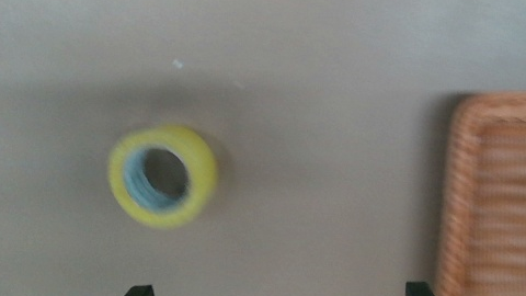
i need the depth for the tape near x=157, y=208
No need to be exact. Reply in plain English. The tape near x=157, y=208 appears at a camera distance of 18 inches.
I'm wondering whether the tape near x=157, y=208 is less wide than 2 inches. no
